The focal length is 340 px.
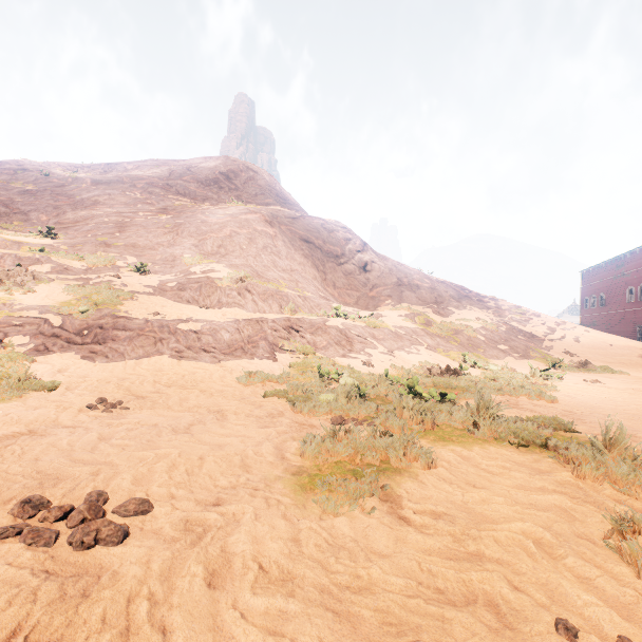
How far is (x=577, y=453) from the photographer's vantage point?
11.8 ft

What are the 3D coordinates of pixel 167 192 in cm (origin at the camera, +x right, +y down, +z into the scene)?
(-1286, -1074, 2839)

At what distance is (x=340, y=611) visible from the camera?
1.57 metres

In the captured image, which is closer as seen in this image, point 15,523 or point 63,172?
point 15,523

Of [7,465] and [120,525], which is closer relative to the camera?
[120,525]

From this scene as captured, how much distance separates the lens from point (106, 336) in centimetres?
833

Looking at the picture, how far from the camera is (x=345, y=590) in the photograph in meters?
1.70

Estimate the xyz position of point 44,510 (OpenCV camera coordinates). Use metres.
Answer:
(-1.87, 1.28, 2.27)

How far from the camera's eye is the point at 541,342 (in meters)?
20.0

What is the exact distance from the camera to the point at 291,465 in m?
3.21

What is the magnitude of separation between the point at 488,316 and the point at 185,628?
2411 centimetres

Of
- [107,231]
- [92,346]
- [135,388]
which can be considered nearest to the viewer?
[135,388]

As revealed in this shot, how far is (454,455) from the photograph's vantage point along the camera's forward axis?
3.62 metres

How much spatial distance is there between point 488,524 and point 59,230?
74.8ft

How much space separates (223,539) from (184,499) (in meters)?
0.61

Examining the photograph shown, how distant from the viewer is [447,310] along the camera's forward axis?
2233 cm

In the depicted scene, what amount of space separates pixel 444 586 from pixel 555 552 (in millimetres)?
847

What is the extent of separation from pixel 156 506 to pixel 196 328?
7656 mm

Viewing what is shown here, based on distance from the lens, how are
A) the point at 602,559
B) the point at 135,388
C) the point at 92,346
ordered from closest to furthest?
the point at 602,559, the point at 135,388, the point at 92,346

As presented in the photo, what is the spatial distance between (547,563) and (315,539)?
1.36 metres

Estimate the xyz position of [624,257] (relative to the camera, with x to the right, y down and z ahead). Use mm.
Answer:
(32574, -6851, 36312)

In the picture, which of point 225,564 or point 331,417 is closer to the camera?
point 225,564

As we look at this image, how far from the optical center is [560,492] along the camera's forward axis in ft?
9.59
